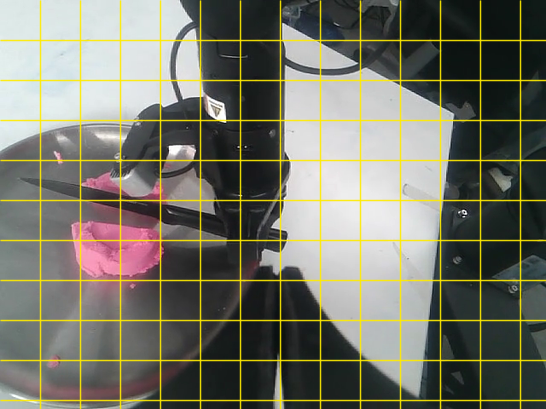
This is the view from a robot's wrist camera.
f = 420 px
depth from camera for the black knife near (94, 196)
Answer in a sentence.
Measured from the camera, the black knife near (94, 196) is 14.5 inches away.
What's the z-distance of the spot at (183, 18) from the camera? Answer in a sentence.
From the viewpoint of this photo, the spot at (183, 18) is 24.0 inches away.
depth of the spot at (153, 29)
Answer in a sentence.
From the viewpoint of this photo, the spot at (153, 29) is 22.5 inches away.
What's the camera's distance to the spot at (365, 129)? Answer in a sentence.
The range from the camera to the spot at (365, 129) is 23.1 inches.
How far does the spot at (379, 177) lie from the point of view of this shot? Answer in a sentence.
The spot at (379, 177) sits 21.1 inches from the camera.
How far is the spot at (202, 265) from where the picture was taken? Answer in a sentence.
In camera coordinates, the spot at (202, 265) has a depth of 15.3 inches.
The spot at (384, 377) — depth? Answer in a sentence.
From the look of it, the spot at (384, 377) is 2.7 inches from the camera.
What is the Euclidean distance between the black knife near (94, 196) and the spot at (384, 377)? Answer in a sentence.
The spot at (384, 377) lies at a distance from the black knife near (94, 196) of about 13.7 inches.
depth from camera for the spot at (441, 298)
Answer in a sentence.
From the viewpoint of this photo, the spot at (441, 298) is 17.9 inches away.
